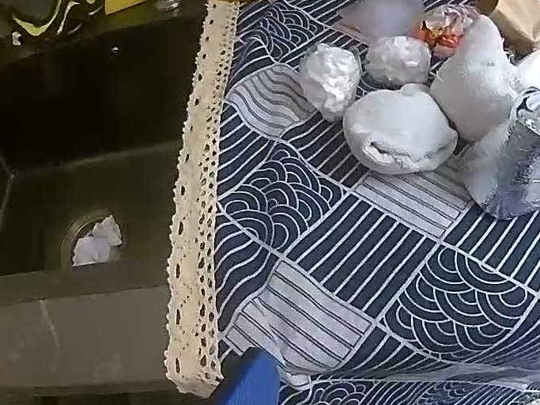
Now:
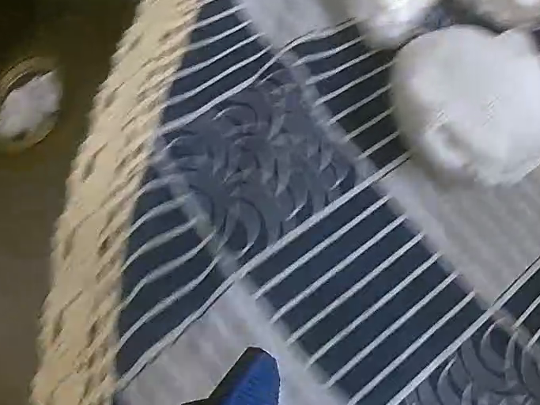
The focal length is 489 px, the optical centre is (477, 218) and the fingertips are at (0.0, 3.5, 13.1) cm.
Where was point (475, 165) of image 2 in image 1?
[399, 160]
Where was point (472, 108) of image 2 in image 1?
[390, 130]
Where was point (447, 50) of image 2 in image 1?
[368, 104]
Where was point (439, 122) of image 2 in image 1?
[370, 141]
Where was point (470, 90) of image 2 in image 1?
[384, 121]
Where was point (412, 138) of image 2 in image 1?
[362, 159]
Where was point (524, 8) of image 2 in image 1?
[412, 68]
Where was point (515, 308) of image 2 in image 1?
[453, 239]
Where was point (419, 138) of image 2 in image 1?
[364, 155]
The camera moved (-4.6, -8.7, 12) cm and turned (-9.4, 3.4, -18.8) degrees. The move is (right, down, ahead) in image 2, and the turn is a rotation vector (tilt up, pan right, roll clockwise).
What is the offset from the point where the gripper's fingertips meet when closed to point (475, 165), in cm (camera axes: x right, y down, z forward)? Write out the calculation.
In image 1: (399, 160)
Lens distortion: small
Without the rotation = (399, 160) rotated by (9.4, -3.4, 18.8) degrees = (403, 48)
Disparity in y = 48 - 165 = -117 px
Pixels from centre = 48 - 218 = -170 px
Depth = (focal length × move down - pixels from centre × move ahead) / disparity = (489 × (-8.7) - (-170) × 12) / (-117) = (-4254.3 - (-2040)) / (-117) = -2214.3 / (-117) = 18.9 cm
Right of the camera = (x - centre x) × depth / focal length = (475 - 477) × 18.9 / 489 = -0.1 cm
Down from the camera = (y - centre y) × depth / focal length = (165 - 218) × 18.9 / 489 = -2.0 cm
Offset = (right, down, depth) - fingertips = (-0.1, -2.0, 18.9) - (0.0, 3.5, 13.1) = (-0.1, -5.5, 5.8) cm
Would closing now pinch that exact spot? no
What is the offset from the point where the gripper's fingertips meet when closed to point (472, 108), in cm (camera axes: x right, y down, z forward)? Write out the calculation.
In image 1: (390, 130)
Lens distortion: small
Without the rotation = (390, 130) rotated by (9.4, -3.4, 18.8) degrees = (404, 14)
Disparity in y = 14 - 108 = -94 px
Pixels from centre = 14 - 218 = -204 px
Depth = (focal length × move down - pixels from centre × move ahead) / disparity = (489 × (-8.7) - (-204) × 12) / (-94) = (-4254.3 - (-2448)) / (-94) = -1806.3 / (-94) = 19.2 cm
Right of the camera = (x - centre x) × depth / focal length = (472 - 477) × 19.2 / 489 = -0.2 cm
Down from the camera = (y - centre y) × depth / focal length = (108 - 218) × 19.2 / 489 = -4.3 cm
Offset = (right, down, depth) - fingertips = (-0.2, -4.3, 19.2) - (0.0, 3.5, 13.1) = (-0.2, -7.8, 6.1) cm
Would closing now pinch that exact spot? no
